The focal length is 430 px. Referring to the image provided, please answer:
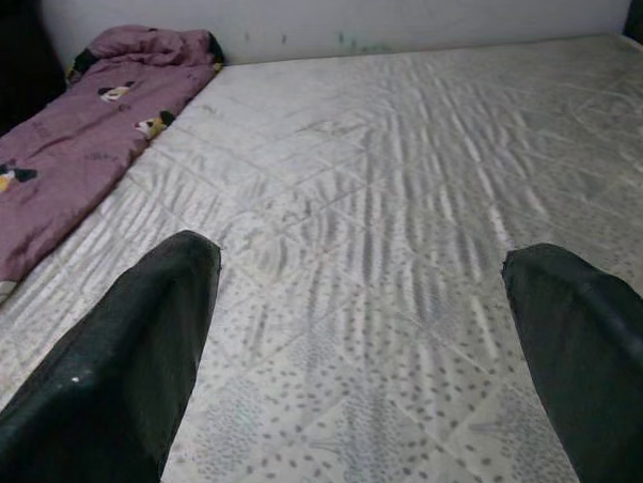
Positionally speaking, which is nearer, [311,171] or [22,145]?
[311,171]

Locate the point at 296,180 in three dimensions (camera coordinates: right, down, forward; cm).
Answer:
(-4.8, -11.7, 83.0)

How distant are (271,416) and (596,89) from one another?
3.453ft

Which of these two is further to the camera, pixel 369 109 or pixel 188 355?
pixel 369 109

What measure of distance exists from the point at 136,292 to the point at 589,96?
46.45 inches

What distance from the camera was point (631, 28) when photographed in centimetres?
123.1

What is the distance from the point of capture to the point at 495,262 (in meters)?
0.607

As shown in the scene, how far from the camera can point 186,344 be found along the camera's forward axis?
84mm

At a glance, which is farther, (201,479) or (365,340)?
(365,340)

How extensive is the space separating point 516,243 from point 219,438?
0.474 metres

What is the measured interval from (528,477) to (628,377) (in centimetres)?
40.8

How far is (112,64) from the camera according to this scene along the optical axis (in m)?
1.405

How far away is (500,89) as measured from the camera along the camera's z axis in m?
1.078

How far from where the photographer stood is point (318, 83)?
1.235 meters

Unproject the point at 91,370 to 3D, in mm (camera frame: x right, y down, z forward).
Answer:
(-31, 17, 59)

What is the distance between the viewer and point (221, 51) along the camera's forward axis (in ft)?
4.695

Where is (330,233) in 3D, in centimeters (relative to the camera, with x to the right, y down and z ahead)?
(1.5, -1.2, 69.2)

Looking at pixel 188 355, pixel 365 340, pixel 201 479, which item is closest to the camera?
pixel 188 355

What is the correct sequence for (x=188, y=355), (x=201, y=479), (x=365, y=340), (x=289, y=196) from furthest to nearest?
(x=289, y=196), (x=365, y=340), (x=201, y=479), (x=188, y=355)

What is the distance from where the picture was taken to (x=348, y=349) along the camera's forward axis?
51.8 cm

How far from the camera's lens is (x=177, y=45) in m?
1.355

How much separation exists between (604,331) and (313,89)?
1216 mm

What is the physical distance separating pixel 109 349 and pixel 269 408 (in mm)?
442
